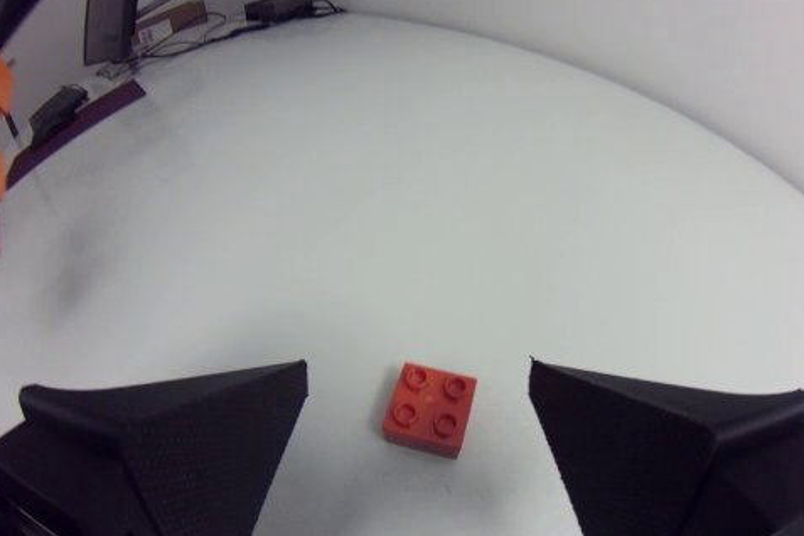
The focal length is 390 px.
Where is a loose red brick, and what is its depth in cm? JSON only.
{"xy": [430, 407], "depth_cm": 14.5}
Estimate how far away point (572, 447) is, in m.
0.083
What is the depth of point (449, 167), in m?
0.288
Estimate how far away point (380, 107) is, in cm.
36.7
